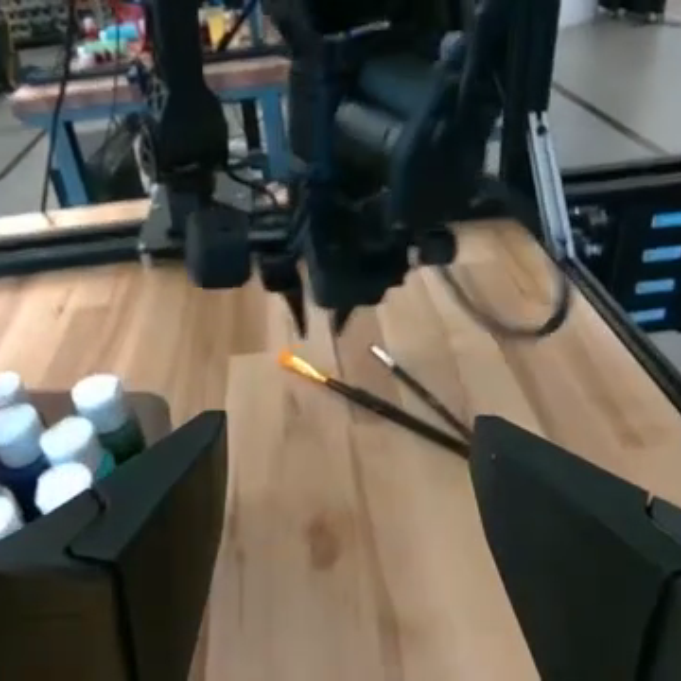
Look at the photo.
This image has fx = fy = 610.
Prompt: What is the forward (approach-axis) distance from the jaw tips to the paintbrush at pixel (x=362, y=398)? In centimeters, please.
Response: I'd say 32.3 cm.

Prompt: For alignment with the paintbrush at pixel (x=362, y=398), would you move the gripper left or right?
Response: Looks like right.

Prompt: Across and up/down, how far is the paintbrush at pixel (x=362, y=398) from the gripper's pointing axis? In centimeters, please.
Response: Shift 3.8 cm to the right and 13.8 cm down.

